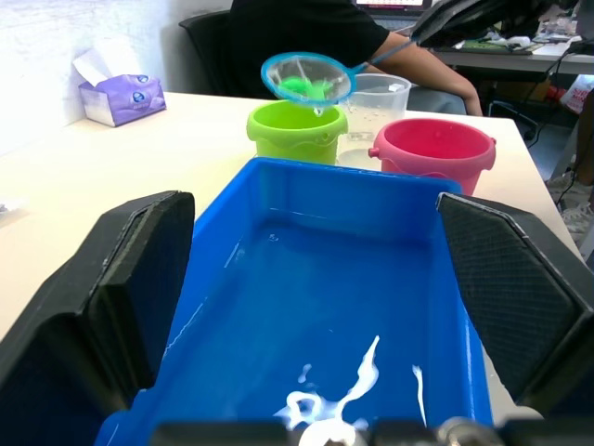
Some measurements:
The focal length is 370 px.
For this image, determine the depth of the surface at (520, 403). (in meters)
0.069 meters
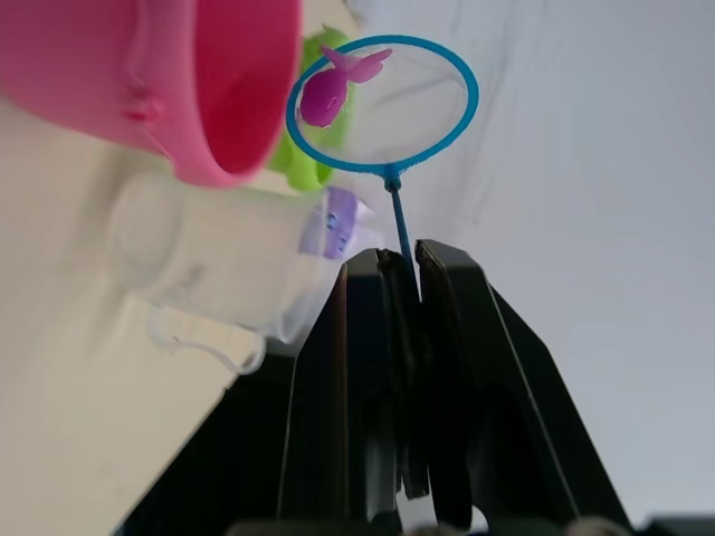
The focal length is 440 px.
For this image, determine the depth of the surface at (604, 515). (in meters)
0.055 meters
